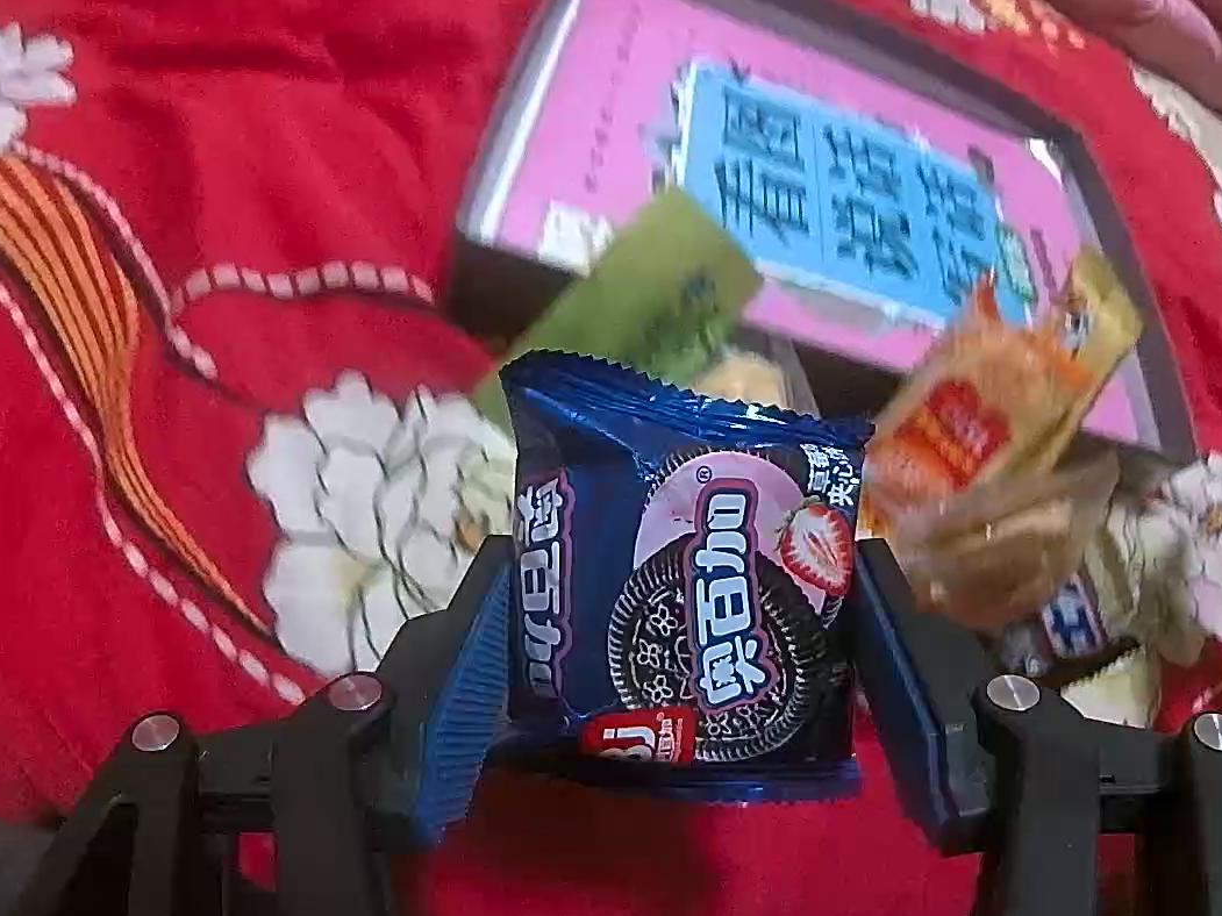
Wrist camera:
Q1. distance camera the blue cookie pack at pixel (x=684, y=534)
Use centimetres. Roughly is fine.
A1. About 10 cm.

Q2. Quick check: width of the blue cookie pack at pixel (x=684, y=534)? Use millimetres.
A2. 52 mm, roughly.

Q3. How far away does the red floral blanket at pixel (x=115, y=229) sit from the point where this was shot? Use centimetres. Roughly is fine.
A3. Looks like 16 cm.

